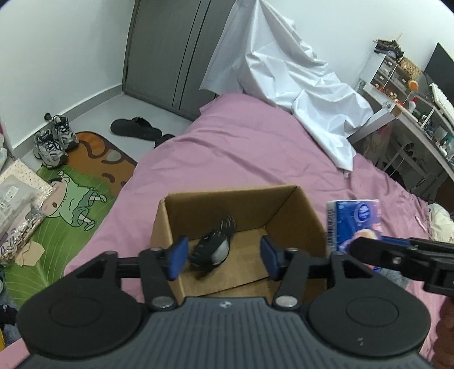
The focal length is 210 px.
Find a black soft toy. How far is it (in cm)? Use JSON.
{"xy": [216, 245], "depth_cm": 21.0}
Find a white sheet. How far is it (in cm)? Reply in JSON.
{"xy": [298, 76], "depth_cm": 68.3}
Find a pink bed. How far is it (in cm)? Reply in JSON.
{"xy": [255, 147], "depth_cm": 42.5}
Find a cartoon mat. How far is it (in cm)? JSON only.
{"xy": [70, 195], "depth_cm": 68.2}
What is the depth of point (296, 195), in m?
0.23
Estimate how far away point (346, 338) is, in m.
0.04
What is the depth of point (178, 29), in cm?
93.2
